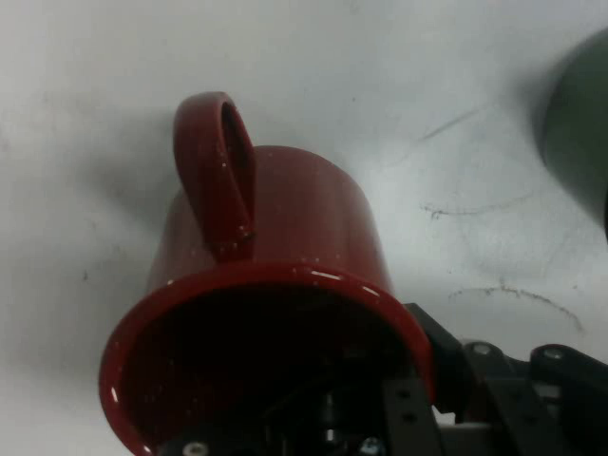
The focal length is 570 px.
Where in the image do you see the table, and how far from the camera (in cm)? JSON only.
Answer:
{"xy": [399, 85], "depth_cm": 23.1}

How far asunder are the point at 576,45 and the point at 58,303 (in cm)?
25.3

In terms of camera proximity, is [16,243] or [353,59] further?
[16,243]

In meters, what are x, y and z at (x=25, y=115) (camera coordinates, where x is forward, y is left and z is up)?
(0.240, 0.115, 0.046)

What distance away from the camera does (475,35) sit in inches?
8.74

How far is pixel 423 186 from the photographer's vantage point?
0.25 metres

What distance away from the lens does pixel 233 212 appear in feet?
0.44

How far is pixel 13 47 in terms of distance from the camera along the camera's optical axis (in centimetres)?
22.8

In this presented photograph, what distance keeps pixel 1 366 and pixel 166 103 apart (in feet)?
0.55

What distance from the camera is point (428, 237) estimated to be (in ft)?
0.85

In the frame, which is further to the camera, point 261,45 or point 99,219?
point 99,219

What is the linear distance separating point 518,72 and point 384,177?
0.07 m

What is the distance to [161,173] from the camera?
0.817 feet

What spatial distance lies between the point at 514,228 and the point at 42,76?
20.8 cm

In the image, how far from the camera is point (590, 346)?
28.1 centimetres

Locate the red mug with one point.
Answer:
(275, 313)

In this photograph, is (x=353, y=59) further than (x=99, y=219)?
No

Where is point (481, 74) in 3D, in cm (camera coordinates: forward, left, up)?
(22.8, -7.0, 6.0)

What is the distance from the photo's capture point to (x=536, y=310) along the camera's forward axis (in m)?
0.27
